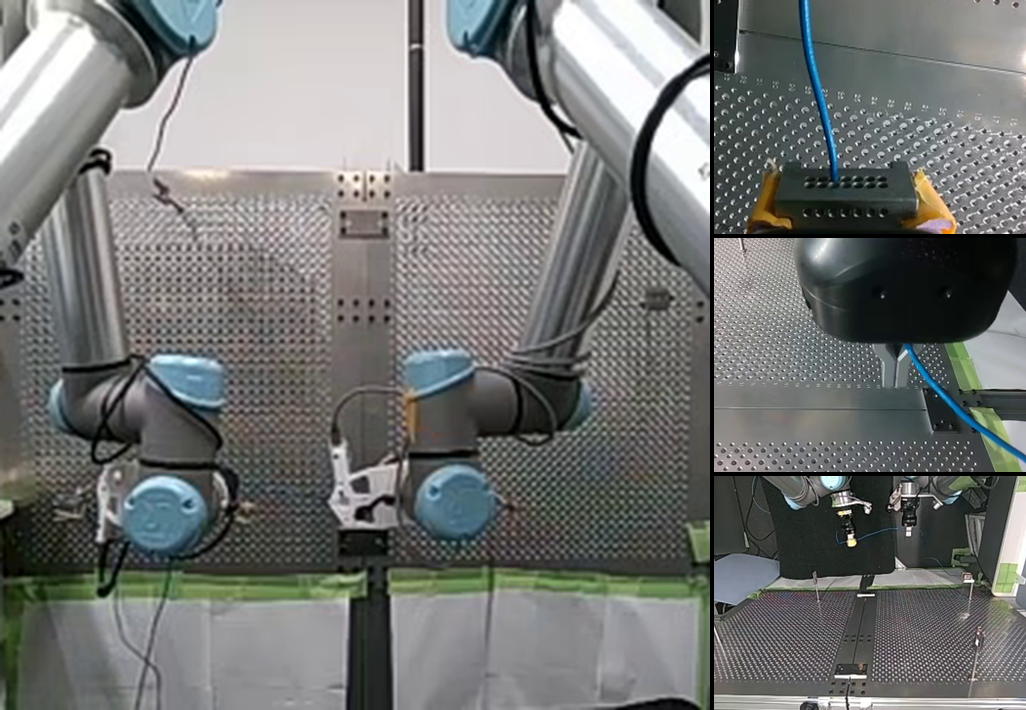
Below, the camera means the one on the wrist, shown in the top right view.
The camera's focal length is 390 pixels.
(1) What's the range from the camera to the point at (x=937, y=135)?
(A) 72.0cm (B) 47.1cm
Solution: (B) 47.1cm
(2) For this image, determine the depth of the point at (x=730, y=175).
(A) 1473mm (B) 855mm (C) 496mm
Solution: (C) 496mm
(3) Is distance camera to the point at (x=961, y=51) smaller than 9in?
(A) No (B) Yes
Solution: (A) No
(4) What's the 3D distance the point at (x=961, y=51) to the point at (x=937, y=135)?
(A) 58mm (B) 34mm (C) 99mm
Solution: (C) 99mm
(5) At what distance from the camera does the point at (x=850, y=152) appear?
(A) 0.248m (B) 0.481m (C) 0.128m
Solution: (B) 0.481m
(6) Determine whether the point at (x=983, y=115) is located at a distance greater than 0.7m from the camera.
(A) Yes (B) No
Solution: (B) No
